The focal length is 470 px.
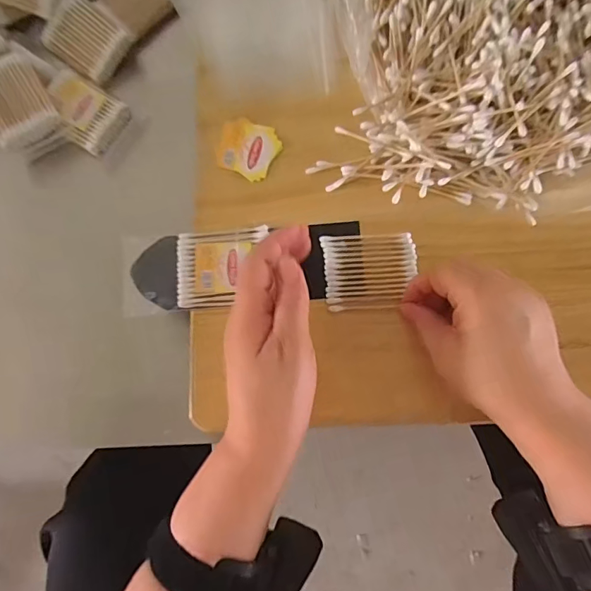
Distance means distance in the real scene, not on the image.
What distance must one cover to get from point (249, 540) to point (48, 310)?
352 millimetres

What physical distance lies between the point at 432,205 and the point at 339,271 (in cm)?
9.4

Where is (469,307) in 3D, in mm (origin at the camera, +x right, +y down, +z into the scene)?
(111, 7, 302)

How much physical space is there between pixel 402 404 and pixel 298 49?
1.011 feet

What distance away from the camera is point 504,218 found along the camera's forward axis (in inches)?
14.78

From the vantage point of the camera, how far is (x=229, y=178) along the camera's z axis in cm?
38.5

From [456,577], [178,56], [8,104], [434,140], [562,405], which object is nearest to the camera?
[562,405]

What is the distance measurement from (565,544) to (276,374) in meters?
0.203

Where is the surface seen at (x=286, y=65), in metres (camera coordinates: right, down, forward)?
(-0.008, -0.197, 0.404)

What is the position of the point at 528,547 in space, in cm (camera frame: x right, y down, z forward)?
(15.7, 16.9, 31.7)

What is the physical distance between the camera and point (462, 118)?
35.0 cm

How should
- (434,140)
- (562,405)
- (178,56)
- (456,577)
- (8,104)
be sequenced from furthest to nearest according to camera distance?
1. (456,577)
2. (178,56)
3. (8,104)
4. (434,140)
5. (562,405)

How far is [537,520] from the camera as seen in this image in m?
0.311

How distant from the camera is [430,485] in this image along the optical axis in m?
0.801

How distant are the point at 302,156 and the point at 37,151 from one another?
25.5 centimetres

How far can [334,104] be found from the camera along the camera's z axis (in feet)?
1.309

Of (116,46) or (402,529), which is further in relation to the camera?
(402,529)

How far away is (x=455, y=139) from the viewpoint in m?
0.360

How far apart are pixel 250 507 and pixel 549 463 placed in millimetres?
178

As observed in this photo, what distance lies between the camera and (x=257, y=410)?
0.267 m

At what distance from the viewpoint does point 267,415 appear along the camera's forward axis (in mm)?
265

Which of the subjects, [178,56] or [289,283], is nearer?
[289,283]

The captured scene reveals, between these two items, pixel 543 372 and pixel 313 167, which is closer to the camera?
pixel 543 372
